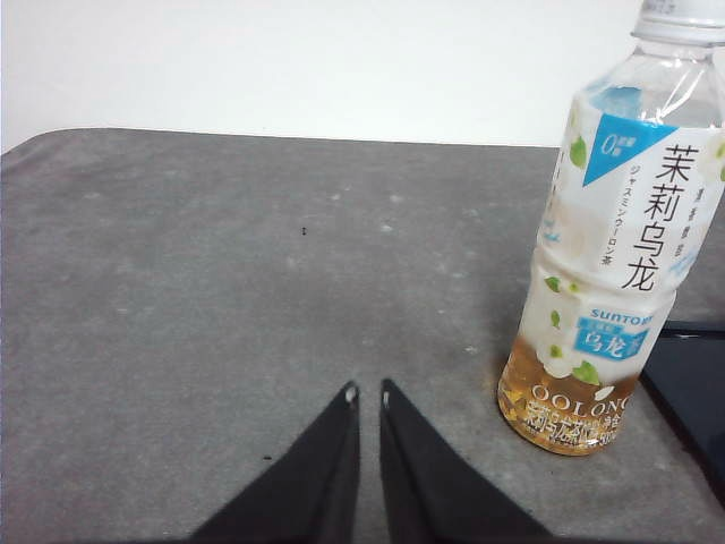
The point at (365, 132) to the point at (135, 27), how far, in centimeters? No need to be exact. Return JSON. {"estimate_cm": 31}
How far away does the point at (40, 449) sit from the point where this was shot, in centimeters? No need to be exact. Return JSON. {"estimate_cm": 26}
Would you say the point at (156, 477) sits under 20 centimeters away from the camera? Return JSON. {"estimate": false}
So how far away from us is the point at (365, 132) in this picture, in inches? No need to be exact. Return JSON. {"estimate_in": 28}
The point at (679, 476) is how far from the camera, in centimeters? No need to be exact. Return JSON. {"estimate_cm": 26}
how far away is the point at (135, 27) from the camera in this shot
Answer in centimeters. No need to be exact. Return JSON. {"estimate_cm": 63}
